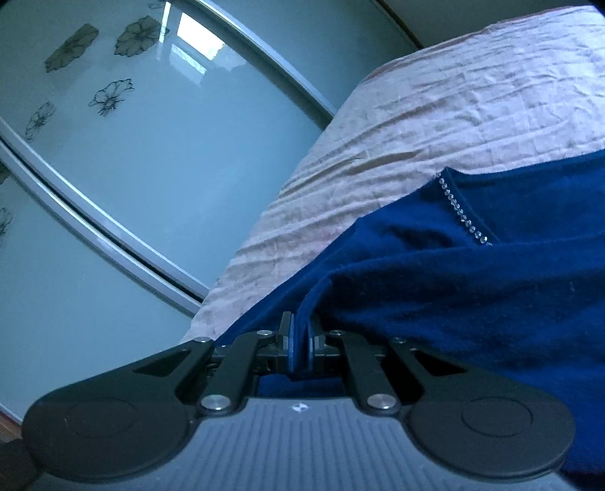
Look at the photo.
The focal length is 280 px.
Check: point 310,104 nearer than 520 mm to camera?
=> nope
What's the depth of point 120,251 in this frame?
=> 631 mm
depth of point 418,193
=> 217 mm
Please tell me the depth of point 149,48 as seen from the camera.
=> 588 mm
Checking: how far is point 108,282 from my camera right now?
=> 625 mm
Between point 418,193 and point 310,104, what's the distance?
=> 789 mm
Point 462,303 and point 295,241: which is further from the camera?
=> point 295,241
